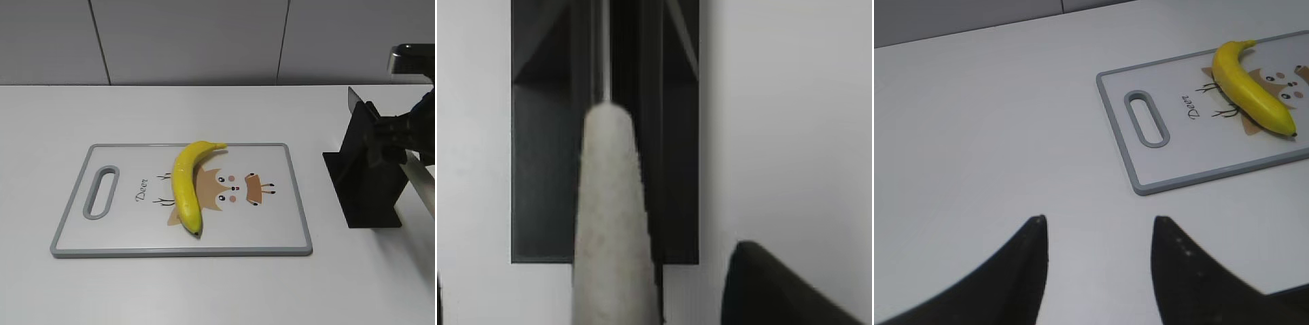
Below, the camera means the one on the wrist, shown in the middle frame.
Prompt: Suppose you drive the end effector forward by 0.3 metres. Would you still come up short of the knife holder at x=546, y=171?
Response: no

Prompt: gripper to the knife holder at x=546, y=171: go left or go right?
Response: left

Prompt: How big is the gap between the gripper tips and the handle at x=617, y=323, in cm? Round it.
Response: 2 centimetres

